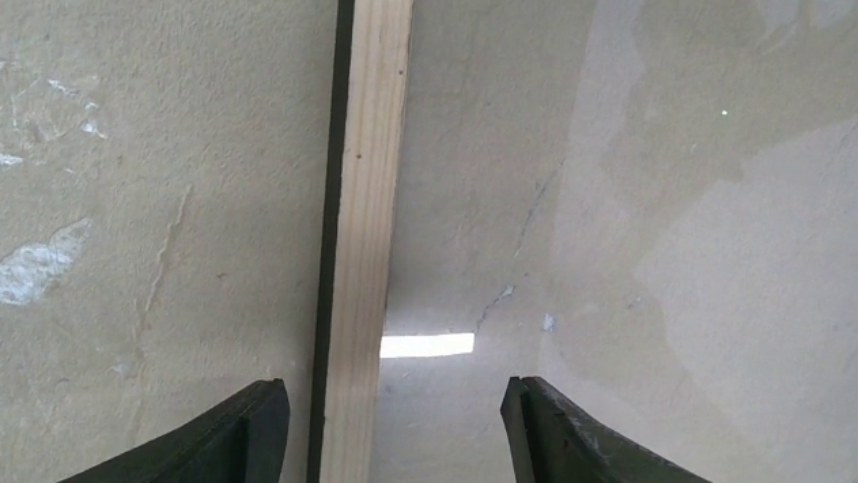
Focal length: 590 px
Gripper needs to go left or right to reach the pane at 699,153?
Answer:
right
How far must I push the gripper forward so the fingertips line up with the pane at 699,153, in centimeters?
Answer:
about 10 centimeters
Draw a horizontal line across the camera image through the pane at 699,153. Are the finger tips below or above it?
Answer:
below
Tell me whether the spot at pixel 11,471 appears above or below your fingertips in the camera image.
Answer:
below
